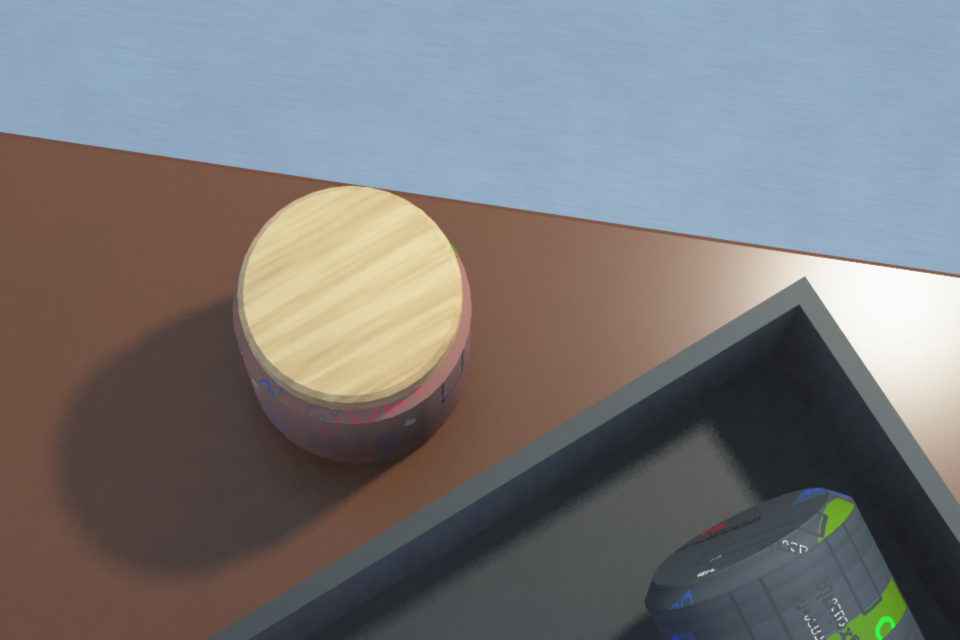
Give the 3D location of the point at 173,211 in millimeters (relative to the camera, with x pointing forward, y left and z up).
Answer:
(868, 114, 40)

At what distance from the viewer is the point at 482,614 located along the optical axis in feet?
2.720

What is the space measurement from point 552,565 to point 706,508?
0.059 meters

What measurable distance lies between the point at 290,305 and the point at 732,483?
0.184 meters

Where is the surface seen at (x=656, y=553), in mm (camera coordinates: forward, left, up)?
(835, -63, -84)

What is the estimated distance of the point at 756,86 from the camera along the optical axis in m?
1.669

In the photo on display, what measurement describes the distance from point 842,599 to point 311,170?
966 mm

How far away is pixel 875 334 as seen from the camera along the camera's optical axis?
2.821ft

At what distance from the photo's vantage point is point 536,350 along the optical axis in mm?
857

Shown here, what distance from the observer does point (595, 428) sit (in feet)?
2.538

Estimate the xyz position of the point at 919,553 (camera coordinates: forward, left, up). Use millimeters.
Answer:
(817, -154, -82)

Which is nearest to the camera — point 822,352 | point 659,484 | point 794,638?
point 794,638

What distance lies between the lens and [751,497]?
0.841 m

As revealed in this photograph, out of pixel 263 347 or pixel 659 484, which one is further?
pixel 659 484

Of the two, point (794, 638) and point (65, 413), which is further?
point (65, 413)

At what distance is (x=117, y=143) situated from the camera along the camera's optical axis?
5.418 ft

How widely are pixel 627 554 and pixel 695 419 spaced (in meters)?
0.056

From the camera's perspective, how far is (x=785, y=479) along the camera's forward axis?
0.843 m

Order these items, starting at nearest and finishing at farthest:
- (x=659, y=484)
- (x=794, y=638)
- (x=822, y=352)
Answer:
(x=794, y=638)
(x=822, y=352)
(x=659, y=484)

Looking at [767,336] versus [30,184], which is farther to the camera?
[30,184]

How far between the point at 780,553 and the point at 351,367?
150 mm

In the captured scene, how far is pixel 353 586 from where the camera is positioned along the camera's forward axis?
0.781 m

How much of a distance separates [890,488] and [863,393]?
0.151 ft
